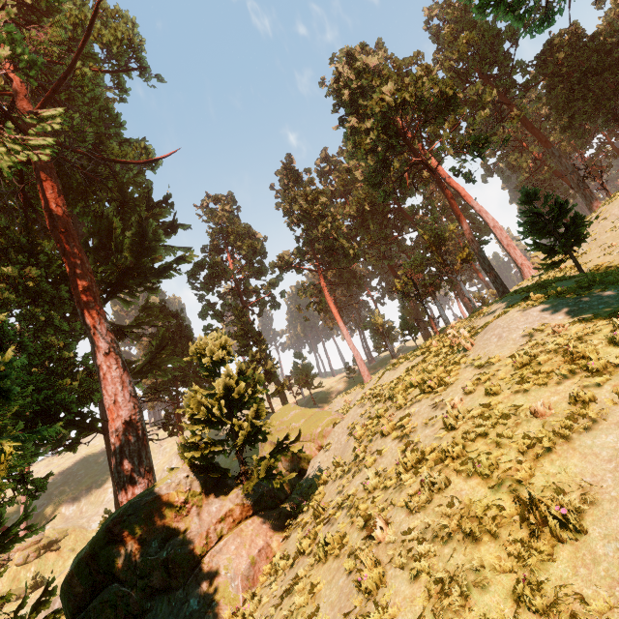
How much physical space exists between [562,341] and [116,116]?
1379 inches

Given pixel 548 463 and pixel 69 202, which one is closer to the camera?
pixel 548 463

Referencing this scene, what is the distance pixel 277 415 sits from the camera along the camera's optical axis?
74.7 feet

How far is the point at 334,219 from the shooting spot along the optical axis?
38.3 meters

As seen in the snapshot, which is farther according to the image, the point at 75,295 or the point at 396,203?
the point at 396,203

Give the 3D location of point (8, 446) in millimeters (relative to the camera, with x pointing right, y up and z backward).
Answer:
(-5285, -2401, -5430)

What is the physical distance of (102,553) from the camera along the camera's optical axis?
33.1 feet

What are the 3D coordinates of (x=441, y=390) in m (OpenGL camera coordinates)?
(4.14, -2.53, -9.71)

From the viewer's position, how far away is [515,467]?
551cm

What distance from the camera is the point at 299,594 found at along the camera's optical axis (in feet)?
22.0

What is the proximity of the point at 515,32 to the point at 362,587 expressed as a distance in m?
59.7

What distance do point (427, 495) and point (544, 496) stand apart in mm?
1942

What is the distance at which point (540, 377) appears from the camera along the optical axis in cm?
703

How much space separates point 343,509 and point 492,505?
4565 millimetres

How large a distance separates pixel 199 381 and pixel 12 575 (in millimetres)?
35773

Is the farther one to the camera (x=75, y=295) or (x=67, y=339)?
(x=67, y=339)

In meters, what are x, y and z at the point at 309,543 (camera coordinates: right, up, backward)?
(-0.01, -6.24, -8.27)

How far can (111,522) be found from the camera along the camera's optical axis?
10258mm

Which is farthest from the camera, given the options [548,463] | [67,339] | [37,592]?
[37,592]

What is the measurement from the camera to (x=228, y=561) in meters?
9.93

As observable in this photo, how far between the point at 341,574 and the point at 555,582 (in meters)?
3.96

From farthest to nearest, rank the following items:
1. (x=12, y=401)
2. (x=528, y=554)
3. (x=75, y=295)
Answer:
1. (x=75, y=295)
2. (x=12, y=401)
3. (x=528, y=554)

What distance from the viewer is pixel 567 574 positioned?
3.80 meters
